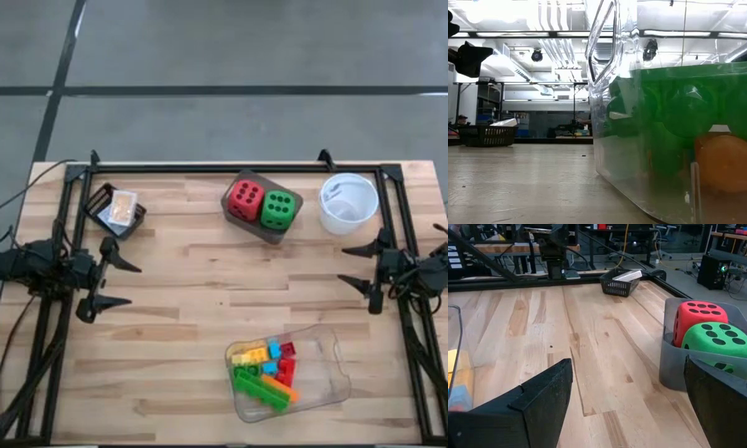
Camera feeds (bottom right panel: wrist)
Which is at less depth: the spot at <743, 430> or the spot at <476, 300>?
Answer: Pretty sure it's the spot at <743, 430>.
camera to the grey bin at pixel <673, 370> longer than camera to the spot at <684, 276>? (yes/no)
Answer: no
What is the distance between the grey bin at pixel <673, 370> and the spot at <685, 435>, measured point to point? [inches]
Answer: Just about 3.4 inches.
